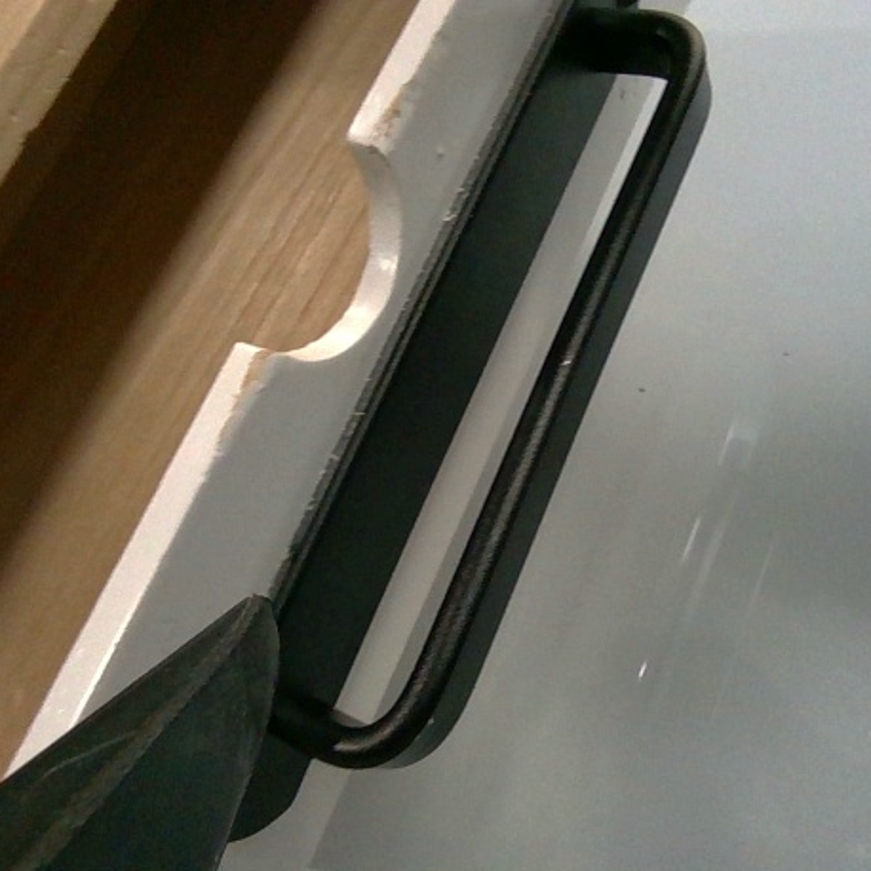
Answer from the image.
the long black bar handle forward offset from the gripper tips along the approach axis (inches):
4
L/R of the long black bar handle w.r.t. gripper:
right
